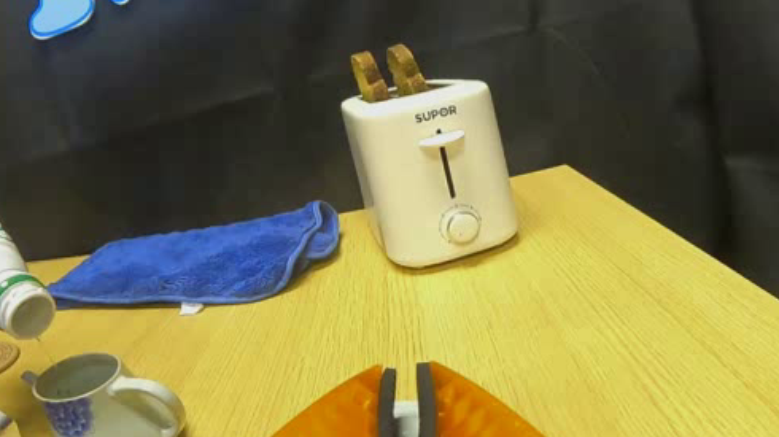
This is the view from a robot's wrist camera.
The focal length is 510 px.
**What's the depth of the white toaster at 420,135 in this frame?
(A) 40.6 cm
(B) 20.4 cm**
A

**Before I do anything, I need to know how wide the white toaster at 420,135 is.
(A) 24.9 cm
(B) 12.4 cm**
B

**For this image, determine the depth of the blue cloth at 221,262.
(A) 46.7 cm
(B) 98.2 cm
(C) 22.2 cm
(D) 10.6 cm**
A

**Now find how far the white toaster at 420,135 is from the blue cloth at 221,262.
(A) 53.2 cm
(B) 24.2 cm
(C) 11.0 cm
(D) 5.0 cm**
B

